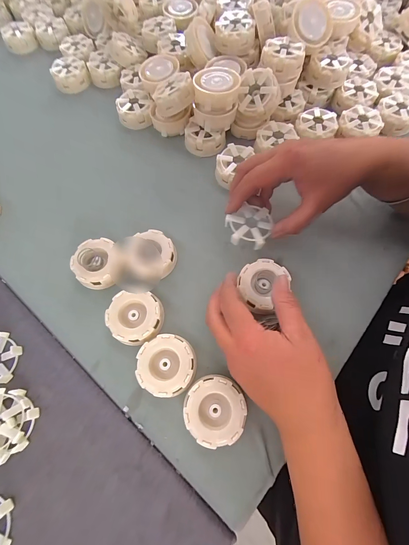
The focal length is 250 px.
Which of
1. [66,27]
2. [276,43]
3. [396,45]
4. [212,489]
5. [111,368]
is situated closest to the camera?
[212,489]

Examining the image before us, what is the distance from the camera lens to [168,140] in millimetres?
396

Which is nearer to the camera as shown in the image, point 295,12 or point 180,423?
point 180,423

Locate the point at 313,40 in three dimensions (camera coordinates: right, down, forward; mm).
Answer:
(157, -334, 357)

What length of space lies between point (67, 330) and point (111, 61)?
17.34 inches

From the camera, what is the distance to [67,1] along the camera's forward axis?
474 mm

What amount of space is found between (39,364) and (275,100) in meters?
0.445

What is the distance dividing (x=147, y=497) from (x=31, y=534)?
104 millimetres

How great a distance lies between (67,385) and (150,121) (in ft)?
1.265

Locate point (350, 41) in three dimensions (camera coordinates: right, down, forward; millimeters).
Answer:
(233, -369, 396)

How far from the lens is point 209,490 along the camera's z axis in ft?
0.772

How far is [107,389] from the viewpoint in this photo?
0.268 meters

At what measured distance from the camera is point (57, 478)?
233 millimetres

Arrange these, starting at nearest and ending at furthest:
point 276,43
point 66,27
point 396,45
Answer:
point 276,43
point 396,45
point 66,27

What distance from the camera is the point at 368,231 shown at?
1.070 feet

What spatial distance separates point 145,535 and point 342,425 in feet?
0.623

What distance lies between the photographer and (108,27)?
43.5 cm

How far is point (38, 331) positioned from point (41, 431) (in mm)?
102

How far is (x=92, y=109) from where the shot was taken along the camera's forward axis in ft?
1.390

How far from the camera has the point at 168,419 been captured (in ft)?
0.856

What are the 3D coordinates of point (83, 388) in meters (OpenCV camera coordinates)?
(-0.129, 0.124, 0.264)

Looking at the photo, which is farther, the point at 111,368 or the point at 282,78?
the point at 282,78

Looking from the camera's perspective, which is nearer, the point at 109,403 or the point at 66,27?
the point at 109,403
